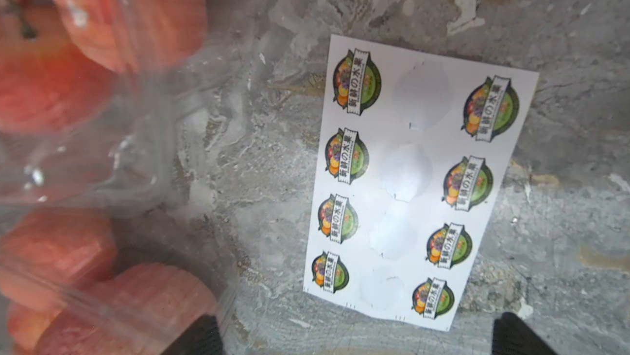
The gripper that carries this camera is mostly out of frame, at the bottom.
> How far ahead of the fingertips, along the gripper's axis, is the sticker sheet near [415, 184]?
52 mm in the pointing direction.
> What two moves in the plane normal to the approach direction would put the TCP in line with the sticker sheet near [415, 184]?
22 mm right and 15 mm up to line up with the sticker sheet near [415, 184].
